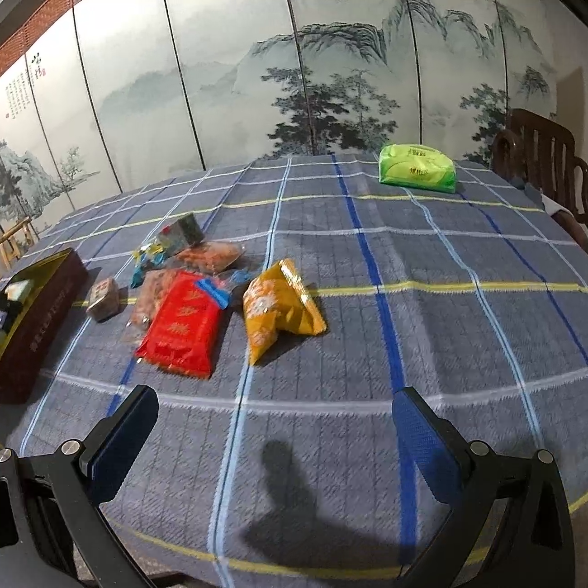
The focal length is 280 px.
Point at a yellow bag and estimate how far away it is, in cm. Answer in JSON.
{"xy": [277, 308], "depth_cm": 19.4}
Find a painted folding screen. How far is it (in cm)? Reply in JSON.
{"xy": [273, 91], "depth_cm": 86.8}
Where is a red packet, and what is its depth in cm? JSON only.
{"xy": [182, 330], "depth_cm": 21.3}
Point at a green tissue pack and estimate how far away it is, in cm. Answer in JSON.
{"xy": [418, 168], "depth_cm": 37.4}
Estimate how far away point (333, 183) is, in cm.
44.8
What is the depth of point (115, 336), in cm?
24.8
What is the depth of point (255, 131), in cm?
100.7
